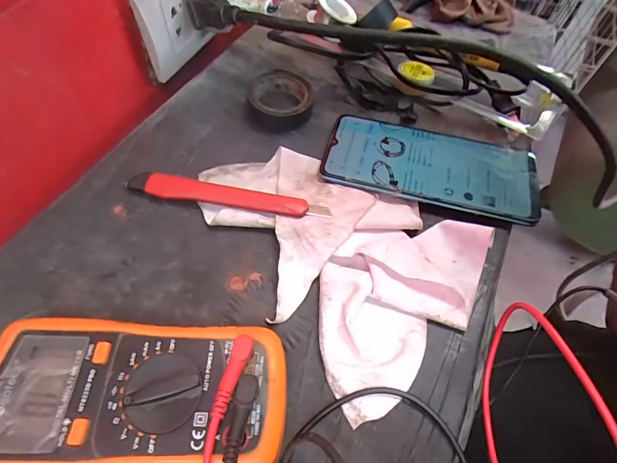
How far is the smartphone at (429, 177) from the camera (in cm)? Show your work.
Edges: (326, 145), (539, 191)
Actual size parallel to the image plane ≈ 16.9 cm
Size in the image = sqrt((539 - 326)^2 + (191 - 145)^2) = 218 px
Focal length ≈ 370 px
Depth = focal length * actual size / size in the image = 370 * 16.9 / 218 = 28.7 cm
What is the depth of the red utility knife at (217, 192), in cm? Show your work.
Edges: (129, 179), (332, 216)
Actual size parallel to the image plane ≈ 14.6 cm
Size in the image = sqrt((332 - 129)^2 + (216 - 179)^2) = 206 px
Depth = focal length * actual size / size in the image = 370 * 14.6 / 206 = 26.2 cm
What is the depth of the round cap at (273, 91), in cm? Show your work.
Edges: (247, 93), (312, 93)
Actual size parallel to the image plane ≈ 5.5 cm
Size in the image = 312 - 247 = 65 px
Depth = focal length * actual size / size in the image = 370 * 5.5 / 65 = 31.3 cm
